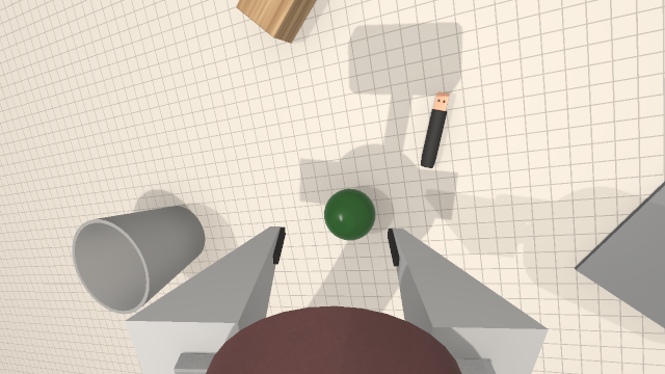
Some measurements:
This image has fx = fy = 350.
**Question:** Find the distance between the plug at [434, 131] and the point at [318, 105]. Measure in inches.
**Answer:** That's roughly 3.7in.

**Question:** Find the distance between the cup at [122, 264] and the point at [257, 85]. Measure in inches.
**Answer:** That's roughly 8.3in.

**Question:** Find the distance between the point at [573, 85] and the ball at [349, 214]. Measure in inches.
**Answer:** That's roughly 6.5in.

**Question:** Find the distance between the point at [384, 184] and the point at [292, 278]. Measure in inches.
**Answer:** That's roughly 5.0in.

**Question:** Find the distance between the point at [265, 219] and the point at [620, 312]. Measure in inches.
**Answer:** That's roughly 10.9in.

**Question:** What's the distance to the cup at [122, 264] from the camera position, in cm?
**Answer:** 33.2cm, roughly.

